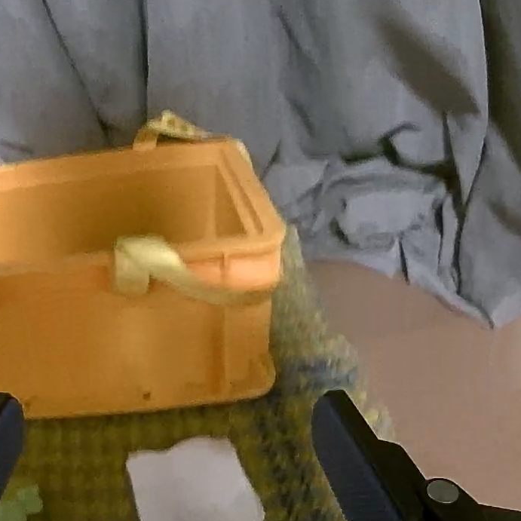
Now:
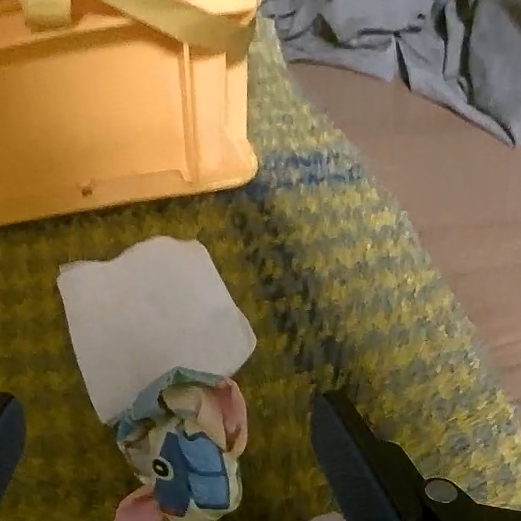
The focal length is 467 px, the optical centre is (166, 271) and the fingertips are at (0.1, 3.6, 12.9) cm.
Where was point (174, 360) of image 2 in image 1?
out of view
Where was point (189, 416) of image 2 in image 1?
out of view
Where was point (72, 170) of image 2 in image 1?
[137, 380]
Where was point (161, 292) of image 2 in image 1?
[200, 477]
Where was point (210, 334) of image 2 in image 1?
[234, 508]
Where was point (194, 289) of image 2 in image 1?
[223, 476]
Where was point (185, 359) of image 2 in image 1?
out of view
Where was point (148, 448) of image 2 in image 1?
out of view
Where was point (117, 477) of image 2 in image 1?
out of view
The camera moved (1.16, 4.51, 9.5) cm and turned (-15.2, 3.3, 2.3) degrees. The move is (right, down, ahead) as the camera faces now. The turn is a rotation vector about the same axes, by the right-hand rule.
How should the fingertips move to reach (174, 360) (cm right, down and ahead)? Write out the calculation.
Same point in image 1: out of view, so can't triangulate
Estimated depth ≈ 19.1 cm
Right of the camera = (x - centre x) * depth / focal length = (174 - 166) * 19.1 / 467 = 0.3 cm
Down from the camera = (y - centre y) * depth / focal length = (360 - 271) * 19.1 / 467 = 3.6 cm
Offset = (right, down, depth) - fingertips = (0.3, 3.6, 19.1) - (0.1, 3.6, 12.9) = (0.2, 0.0, 6.2) cm
Between the fingers? no
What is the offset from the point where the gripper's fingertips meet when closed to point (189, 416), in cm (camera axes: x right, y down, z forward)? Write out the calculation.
Same point in image 1: out of view, so can't triangulate
Estimated depth ≈ 14.6 cm
Right of the camera ≈ 0.7 cm
Down from the camera ≈ 4.7 cm
Offset = (right, down, depth) - fingertips = (0.7, 4.7, 14.6) - (0.1, 3.6, 12.9) = (0.6, 1.1, 1.7) cm
Between the fingers? maybe
